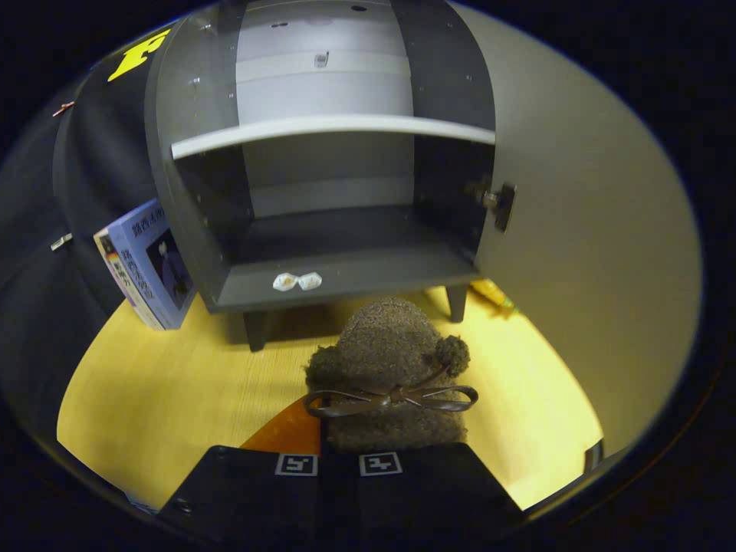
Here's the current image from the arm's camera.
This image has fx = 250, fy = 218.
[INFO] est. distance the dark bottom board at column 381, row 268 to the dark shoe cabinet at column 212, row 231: 22 centimetres
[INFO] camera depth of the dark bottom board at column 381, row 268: 31 centimetres
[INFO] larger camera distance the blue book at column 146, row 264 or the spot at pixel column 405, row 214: The spot at pixel column 405, row 214
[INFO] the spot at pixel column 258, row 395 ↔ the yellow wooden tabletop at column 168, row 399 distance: 15 centimetres
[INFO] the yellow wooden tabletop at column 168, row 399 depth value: 23 centimetres
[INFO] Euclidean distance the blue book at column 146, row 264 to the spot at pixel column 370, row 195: 46 centimetres
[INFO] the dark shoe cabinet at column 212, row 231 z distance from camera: 26 centimetres
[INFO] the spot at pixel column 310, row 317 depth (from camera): 40 centimetres
